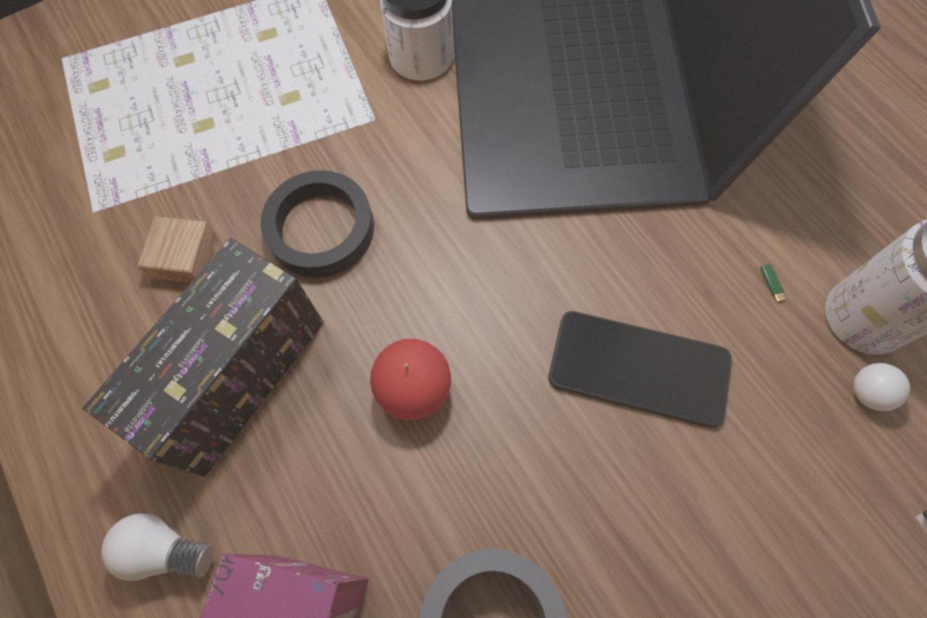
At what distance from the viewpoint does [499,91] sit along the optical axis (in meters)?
0.674

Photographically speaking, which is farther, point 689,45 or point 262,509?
point 689,45

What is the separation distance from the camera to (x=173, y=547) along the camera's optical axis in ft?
1.619

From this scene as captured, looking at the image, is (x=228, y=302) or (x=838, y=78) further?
(x=838, y=78)

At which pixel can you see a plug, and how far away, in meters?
(773, 282), 0.596 meters

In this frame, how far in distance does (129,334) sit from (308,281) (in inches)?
6.70

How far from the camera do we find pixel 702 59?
63.1cm

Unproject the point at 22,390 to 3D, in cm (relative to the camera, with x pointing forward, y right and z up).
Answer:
(57.7, -39.5, -7.3)

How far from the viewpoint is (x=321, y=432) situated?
0.559 meters

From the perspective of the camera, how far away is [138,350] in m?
0.483

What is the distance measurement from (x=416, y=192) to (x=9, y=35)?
51.1 centimetres

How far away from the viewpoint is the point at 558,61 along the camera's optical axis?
686 millimetres

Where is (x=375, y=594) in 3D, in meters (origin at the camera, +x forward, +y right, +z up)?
(0.511, -0.070, -0.226)

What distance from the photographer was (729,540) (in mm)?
521

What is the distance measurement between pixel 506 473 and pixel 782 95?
1.243 ft

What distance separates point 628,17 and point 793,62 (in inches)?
10.09

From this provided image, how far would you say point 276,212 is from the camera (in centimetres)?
61.2

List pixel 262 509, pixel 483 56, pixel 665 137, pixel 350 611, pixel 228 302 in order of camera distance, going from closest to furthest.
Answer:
1. pixel 350 611
2. pixel 228 302
3. pixel 262 509
4. pixel 665 137
5. pixel 483 56
